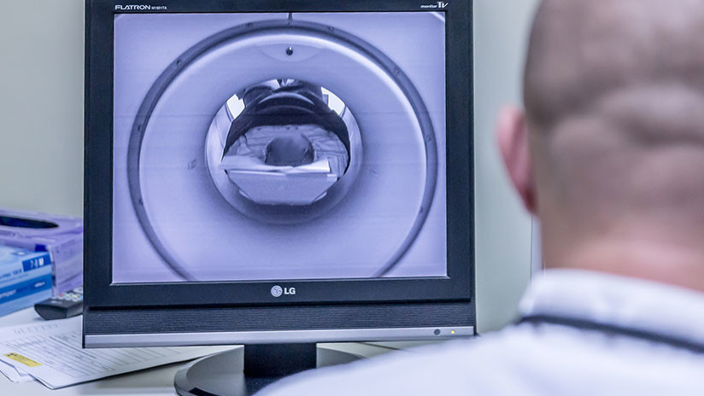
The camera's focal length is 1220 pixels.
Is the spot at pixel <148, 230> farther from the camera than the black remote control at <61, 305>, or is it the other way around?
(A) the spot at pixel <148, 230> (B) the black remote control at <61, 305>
B
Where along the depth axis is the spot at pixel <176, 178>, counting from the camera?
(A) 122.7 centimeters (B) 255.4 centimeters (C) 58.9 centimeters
A
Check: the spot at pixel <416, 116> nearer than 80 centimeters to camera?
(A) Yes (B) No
B
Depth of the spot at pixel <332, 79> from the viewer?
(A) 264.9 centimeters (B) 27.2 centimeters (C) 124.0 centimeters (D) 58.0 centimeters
C
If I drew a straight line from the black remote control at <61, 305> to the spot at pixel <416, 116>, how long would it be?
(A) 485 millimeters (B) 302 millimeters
A
